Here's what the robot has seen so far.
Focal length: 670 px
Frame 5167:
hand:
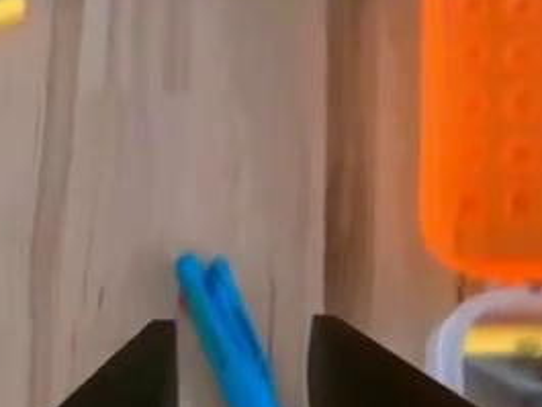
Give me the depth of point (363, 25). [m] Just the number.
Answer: 0.245
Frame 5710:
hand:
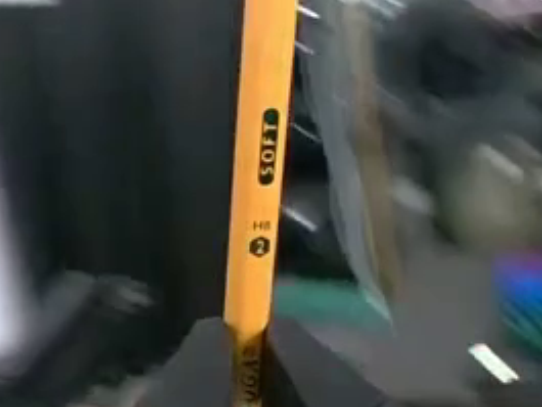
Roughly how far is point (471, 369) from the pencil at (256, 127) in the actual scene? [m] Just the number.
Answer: 0.882
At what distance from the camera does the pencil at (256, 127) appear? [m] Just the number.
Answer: 0.092
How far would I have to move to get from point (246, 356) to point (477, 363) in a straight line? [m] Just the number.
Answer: 0.884
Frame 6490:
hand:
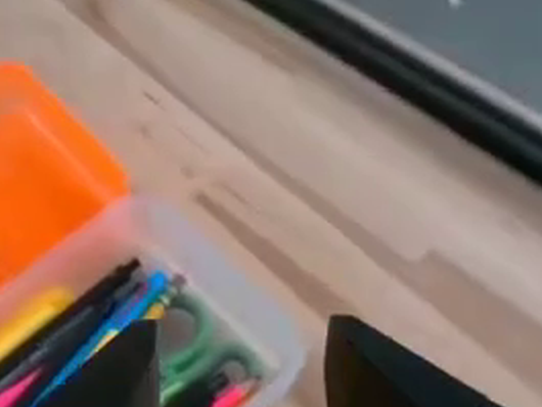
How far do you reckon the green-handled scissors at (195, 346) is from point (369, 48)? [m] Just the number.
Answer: 0.232
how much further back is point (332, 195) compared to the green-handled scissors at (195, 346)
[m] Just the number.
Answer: 0.073
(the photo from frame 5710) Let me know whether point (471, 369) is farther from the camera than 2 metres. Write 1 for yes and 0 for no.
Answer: 0
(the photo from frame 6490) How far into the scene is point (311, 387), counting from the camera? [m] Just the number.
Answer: 0.317
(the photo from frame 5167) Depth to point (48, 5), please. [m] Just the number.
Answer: 0.232
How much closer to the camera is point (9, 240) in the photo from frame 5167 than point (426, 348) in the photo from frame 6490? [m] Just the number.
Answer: 0.117
